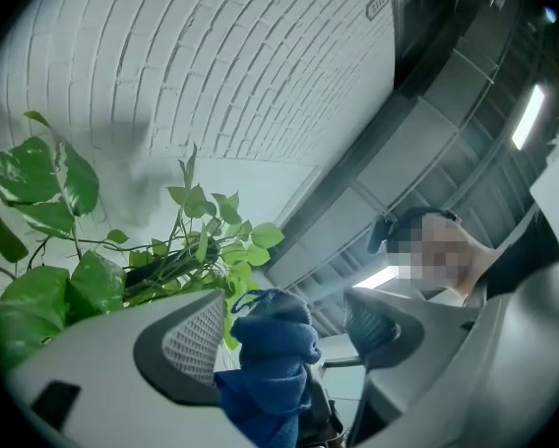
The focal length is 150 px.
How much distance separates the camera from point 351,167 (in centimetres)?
188.0

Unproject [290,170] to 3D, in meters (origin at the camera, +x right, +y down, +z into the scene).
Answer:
(0.097, -0.465, 1.244)

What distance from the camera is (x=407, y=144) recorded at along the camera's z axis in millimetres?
1177

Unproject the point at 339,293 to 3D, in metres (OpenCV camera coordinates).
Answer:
(1.112, 1.335, 2.556)

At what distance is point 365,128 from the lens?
159.0 centimetres

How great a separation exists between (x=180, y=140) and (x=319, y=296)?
318.9 centimetres

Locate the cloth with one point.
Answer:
[269, 361]

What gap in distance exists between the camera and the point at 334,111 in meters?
0.914

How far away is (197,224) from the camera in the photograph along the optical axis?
89.0 cm

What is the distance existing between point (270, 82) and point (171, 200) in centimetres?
70.0

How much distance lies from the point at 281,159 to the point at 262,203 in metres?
0.479

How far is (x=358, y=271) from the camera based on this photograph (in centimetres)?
218.8

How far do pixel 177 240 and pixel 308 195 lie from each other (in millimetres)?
1880

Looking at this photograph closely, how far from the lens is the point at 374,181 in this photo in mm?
1531

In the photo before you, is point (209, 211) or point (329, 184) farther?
point (329, 184)

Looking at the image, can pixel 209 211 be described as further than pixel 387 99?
No

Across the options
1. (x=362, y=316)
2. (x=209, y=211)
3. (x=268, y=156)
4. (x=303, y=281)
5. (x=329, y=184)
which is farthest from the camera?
(x=303, y=281)

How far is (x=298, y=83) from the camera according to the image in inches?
21.58
